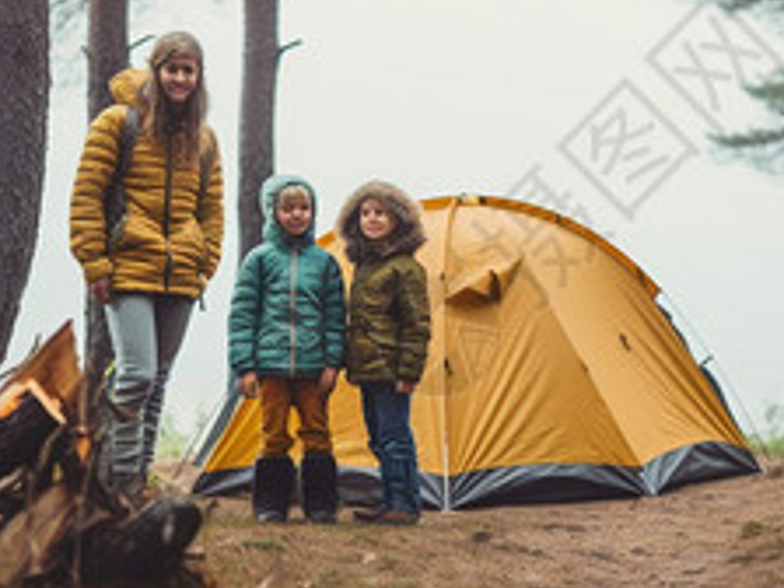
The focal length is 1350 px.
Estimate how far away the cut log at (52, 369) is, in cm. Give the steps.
Edges: (67, 319), (67, 418)
Physical size ≈ 30.1 cm
Size in pixels = 418 - 319 = 99 px
Distance = focal length × physical size / size in pixels = 1350 × 30.1 / 99 = 410.5 cm
